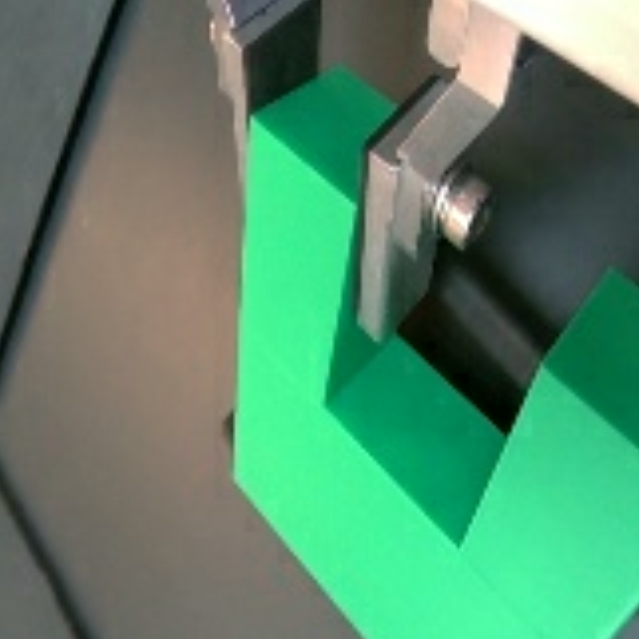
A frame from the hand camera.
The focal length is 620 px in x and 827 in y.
Looking at this photo, would you say pixel [533, 446] is nearer to the camera than pixel [45, 553]?
a. No
b. Yes
Answer: b.
Say how far pixel [533, 446] is from pixel [482, 621].
a. 0.043 m
b. 0.082 m
Answer: a.
In this picture, how far from the camera is pixel [617, 307]?
a. 0.114 m
b. 0.056 m
c. 0.231 m
Answer: a.
Please compute the straight-line distance between pixel [303, 390] and pixel [45, 553].
a. 0.128 m
b. 0.238 m
Answer: b.
What's the depth of pixel [482, 621] in this frame?
a. 0.135 m
b. 0.259 m
Answer: a.
